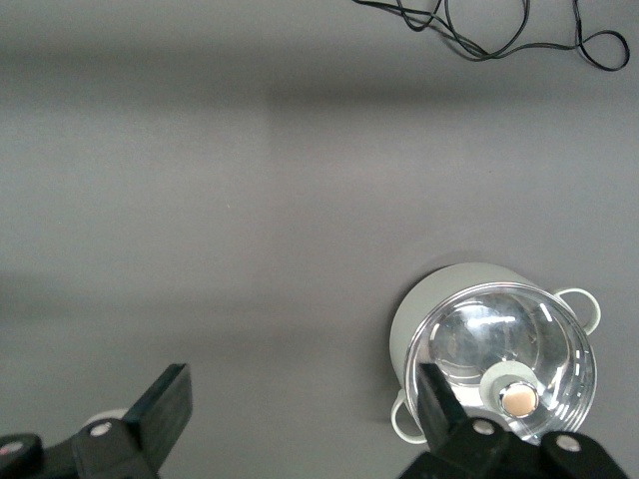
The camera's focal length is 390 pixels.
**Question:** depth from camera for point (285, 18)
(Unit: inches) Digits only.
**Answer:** 22.1

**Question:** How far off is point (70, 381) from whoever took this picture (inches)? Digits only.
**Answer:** 25.0

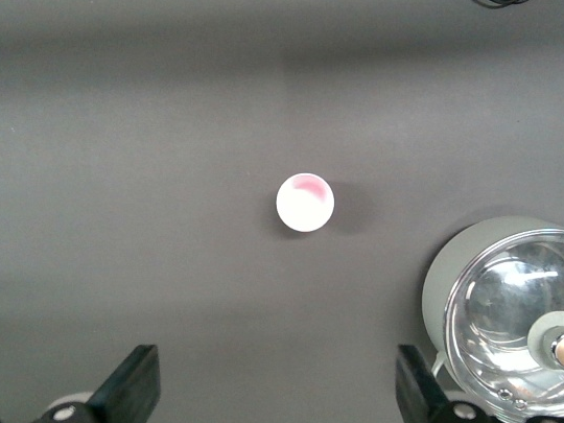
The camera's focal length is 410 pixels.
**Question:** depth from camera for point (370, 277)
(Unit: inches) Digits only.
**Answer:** 24.1

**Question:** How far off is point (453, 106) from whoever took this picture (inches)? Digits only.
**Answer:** 22.9

